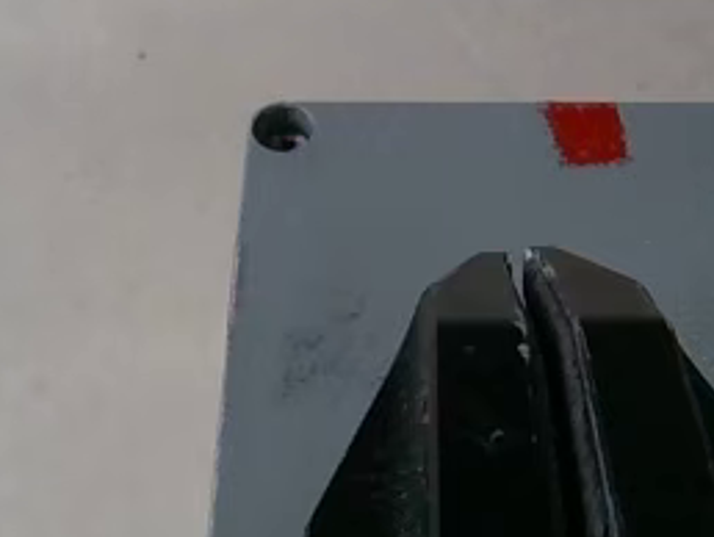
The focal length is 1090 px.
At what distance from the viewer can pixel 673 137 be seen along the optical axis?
0.459 feet

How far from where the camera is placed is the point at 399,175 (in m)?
0.137

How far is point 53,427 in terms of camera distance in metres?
0.181

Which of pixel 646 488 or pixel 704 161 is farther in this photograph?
pixel 704 161

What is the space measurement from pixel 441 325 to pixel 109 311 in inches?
4.90

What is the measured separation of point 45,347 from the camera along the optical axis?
18.9 centimetres

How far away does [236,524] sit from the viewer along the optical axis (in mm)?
114

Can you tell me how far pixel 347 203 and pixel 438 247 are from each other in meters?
0.013

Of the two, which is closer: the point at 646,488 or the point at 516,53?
the point at 646,488

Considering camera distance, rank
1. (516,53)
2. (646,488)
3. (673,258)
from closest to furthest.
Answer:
1. (646,488)
2. (673,258)
3. (516,53)

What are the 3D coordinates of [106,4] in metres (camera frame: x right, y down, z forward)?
(-0.053, -0.057, 0.233)

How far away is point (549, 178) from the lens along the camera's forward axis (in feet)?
0.448

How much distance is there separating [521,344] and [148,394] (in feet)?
0.389

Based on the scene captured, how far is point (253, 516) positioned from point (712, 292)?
0.194 feet

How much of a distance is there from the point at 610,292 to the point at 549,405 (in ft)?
0.047

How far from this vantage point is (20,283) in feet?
0.642

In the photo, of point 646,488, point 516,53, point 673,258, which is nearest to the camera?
point 646,488

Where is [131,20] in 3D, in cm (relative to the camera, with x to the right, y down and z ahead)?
(-4.7, -5.2, 22.9)

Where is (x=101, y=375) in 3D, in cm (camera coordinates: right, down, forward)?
(-4.3, 1.8, 18.6)

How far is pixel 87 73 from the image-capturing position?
0.728ft

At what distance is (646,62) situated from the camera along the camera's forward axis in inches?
8.71
